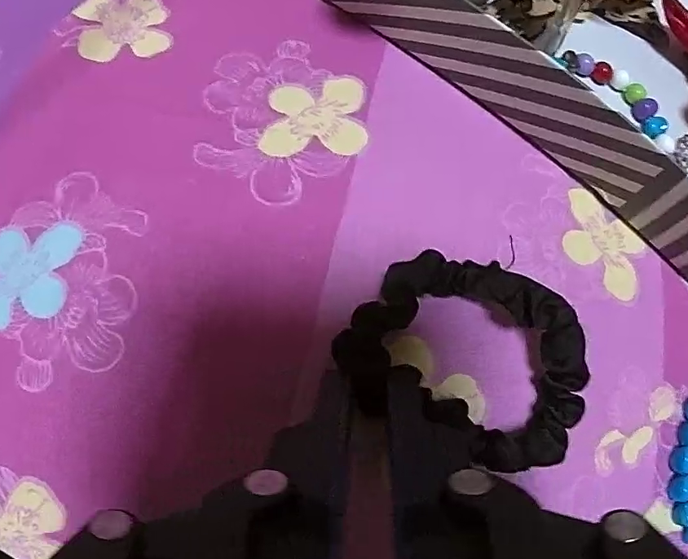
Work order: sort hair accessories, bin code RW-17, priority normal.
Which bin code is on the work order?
Bin code RW-17
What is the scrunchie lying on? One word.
Cloth
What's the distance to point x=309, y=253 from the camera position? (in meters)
~0.146m
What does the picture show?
A black gripper is at a black scrunchie on a pink and purple floral cloth, with a striped box edge and colourful beads nearby.
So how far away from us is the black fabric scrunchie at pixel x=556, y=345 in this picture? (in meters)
~0.126m
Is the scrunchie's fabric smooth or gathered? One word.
Gathered
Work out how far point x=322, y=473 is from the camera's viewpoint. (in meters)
~0.084m
